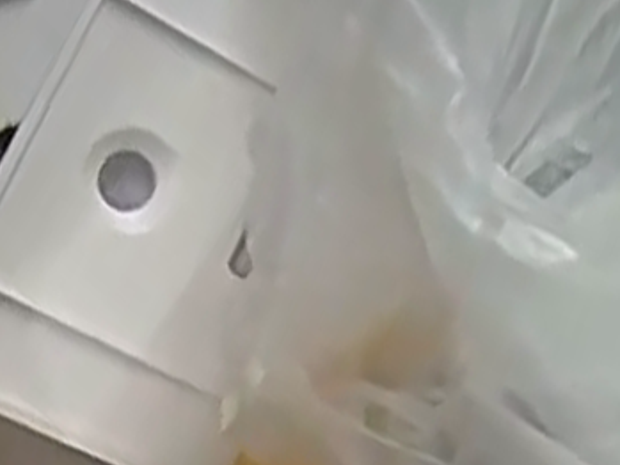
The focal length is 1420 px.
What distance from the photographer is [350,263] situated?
0.363 m

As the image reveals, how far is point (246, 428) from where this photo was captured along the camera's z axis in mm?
320

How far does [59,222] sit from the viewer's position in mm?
431

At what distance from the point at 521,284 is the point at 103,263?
176mm

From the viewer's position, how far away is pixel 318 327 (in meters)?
0.373

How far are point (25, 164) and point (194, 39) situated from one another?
0.064 m

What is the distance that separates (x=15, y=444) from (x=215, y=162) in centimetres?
10.9

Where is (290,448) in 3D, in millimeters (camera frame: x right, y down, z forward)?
(-4, 47, 312)

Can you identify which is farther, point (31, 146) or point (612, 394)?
point (31, 146)

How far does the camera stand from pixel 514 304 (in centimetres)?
30.1

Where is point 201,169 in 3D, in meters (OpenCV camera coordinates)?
(-0.034, -0.020, 0.451)

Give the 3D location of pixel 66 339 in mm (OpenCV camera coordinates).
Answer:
(-72, 32, 424)

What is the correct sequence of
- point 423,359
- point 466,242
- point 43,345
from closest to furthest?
1. point 466,242
2. point 423,359
3. point 43,345

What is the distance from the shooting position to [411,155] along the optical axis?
30.4 cm

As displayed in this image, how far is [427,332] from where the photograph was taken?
341 millimetres

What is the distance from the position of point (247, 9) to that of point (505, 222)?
18.0cm

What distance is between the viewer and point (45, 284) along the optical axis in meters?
0.426

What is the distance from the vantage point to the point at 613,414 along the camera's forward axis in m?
0.310

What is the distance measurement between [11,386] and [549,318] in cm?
18.2

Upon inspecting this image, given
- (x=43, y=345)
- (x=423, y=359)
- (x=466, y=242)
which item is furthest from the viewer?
(x=43, y=345)

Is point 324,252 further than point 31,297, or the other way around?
point 31,297

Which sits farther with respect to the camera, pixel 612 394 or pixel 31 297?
pixel 31 297

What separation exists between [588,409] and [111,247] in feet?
0.573
